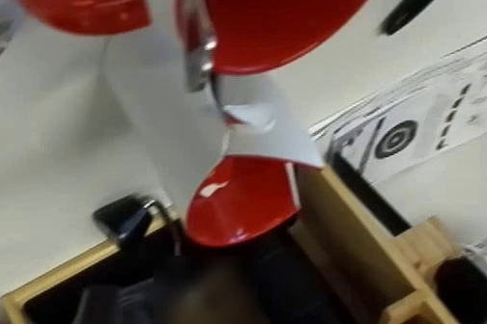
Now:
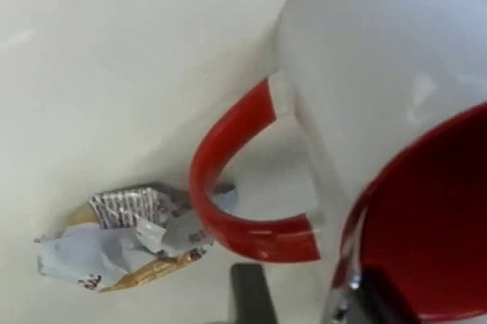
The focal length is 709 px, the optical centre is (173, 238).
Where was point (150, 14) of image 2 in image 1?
out of view
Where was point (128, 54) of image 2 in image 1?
out of view
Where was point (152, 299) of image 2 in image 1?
out of view
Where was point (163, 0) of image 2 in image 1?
out of view
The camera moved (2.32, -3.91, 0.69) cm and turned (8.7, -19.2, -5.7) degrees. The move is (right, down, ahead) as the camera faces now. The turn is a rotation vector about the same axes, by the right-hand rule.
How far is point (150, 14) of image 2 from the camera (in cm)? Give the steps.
In image 1: out of view, so can't triangulate
Estimated depth ≈ 25.8 cm
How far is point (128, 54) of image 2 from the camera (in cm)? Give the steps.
In image 1: out of view, so can't triangulate
Estimated depth ≈ 26.8 cm
